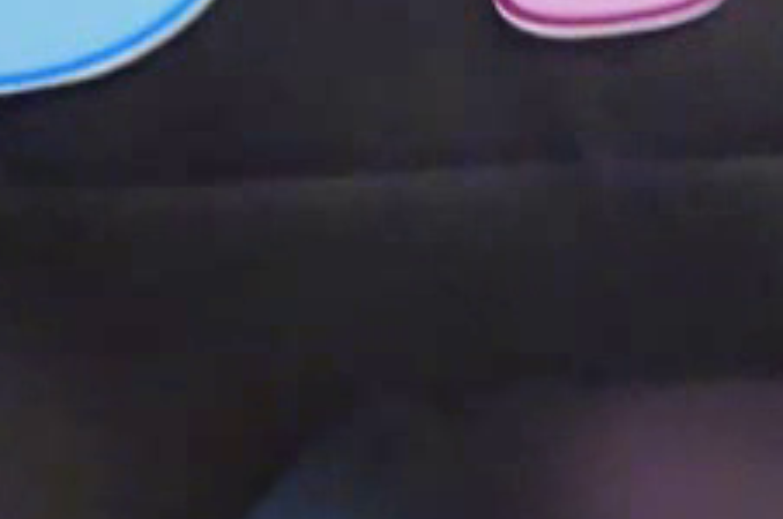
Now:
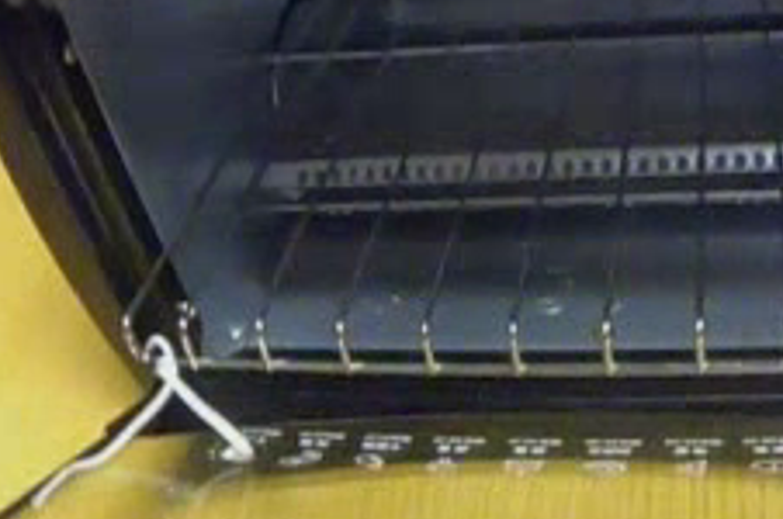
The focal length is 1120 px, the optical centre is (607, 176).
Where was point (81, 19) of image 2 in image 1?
out of view
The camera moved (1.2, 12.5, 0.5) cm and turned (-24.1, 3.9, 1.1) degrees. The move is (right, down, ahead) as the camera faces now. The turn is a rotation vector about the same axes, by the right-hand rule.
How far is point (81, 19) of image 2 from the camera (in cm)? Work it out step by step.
Match in image 1: out of view, so can't triangulate
Depth by eye ≈ 24.1 cm
